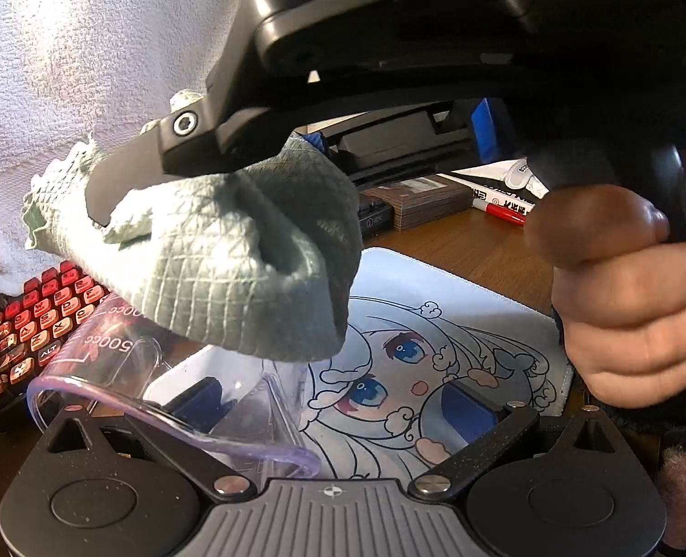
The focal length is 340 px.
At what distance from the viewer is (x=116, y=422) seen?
0.071 meters

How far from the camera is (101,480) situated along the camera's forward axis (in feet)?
0.149

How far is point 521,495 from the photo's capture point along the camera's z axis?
0.154ft

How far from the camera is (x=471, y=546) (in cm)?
3.8

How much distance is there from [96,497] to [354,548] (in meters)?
0.048

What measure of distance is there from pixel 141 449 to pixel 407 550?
0.234ft

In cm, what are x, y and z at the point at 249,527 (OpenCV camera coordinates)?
(-1.5, 4.0, 4.3)

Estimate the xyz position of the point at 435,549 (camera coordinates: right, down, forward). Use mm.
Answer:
(14, 41, 38)

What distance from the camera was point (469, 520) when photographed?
44mm

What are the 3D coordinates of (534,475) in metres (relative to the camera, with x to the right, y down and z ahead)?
(0.039, 0.039, 0.052)

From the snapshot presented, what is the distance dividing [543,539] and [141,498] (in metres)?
0.070

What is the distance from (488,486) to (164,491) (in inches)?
2.45

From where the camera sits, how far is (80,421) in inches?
2.51

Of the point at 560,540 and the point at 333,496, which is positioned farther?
the point at 333,496

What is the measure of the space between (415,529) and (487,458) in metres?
0.029

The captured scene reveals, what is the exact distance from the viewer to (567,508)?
1.57 inches

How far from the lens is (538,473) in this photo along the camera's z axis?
0.173 feet

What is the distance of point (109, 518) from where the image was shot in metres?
0.036
